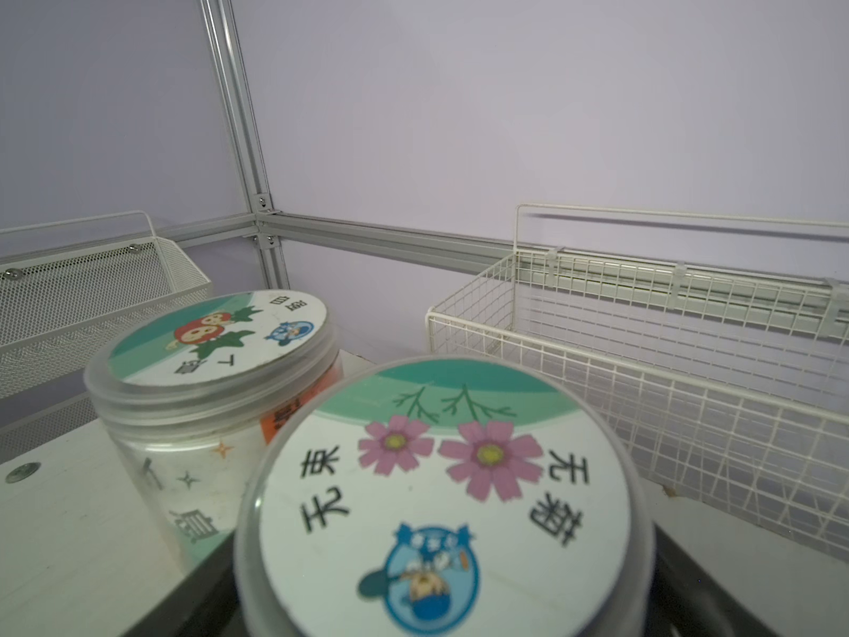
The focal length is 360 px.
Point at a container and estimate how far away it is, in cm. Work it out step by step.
Position in the image: (444, 500)
Edges: (246, 497), (643, 497)
Size in pixels = 643 − 246 = 397 px
Actual size ≈ 7.6 cm
Distance = focal length × actual size ÷ size in pixels = 360 × 7.6 ÷ 397 = 6.9 cm
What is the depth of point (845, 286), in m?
0.242
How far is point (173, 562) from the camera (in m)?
0.148
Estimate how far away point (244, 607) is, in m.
0.056
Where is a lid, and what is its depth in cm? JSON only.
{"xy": [236, 350], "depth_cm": 12.5}
